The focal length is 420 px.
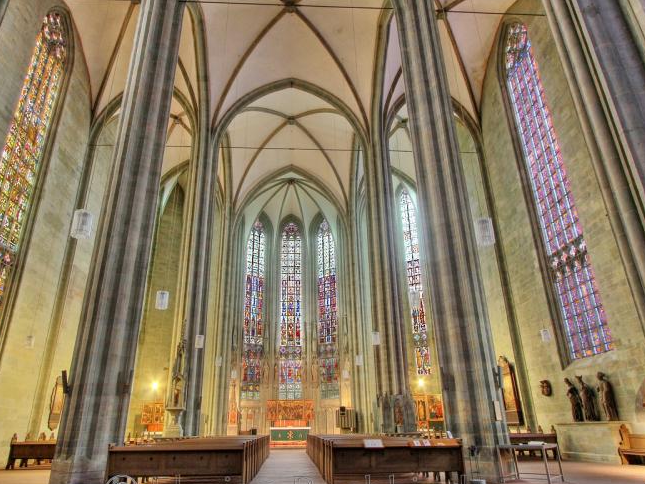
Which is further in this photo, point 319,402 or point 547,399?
point 319,402

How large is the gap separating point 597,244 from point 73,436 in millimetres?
12082

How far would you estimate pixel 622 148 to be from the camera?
190 inches

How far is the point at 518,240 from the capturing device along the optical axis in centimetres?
1455

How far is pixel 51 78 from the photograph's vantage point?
1364cm

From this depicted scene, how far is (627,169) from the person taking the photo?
477 centimetres

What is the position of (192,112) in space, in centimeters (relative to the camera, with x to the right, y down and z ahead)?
(-518, -514, 1660)

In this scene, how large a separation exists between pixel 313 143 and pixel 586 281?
48.9 feet

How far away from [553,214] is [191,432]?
43.4 ft

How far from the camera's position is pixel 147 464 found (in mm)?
5708

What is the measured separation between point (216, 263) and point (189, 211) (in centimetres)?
839

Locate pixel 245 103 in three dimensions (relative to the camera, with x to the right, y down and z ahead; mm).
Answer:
(-3314, -5923, 17982)

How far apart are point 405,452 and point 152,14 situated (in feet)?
34.4

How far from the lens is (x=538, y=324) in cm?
1358

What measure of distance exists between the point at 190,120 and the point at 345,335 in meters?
14.9

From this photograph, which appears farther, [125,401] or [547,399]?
[547,399]

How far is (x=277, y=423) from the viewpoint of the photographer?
81.2 ft

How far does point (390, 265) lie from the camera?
1592cm

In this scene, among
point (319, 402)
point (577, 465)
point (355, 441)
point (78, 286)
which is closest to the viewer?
point (355, 441)

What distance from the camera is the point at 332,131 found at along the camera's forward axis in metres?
21.7

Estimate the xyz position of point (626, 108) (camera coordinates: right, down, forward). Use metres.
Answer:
(3.32, -1.46, 4.76)

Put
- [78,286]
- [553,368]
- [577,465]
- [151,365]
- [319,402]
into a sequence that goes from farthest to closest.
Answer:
1. [319,402]
2. [151,365]
3. [78,286]
4. [553,368]
5. [577,465]

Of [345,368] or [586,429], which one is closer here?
[586,429]
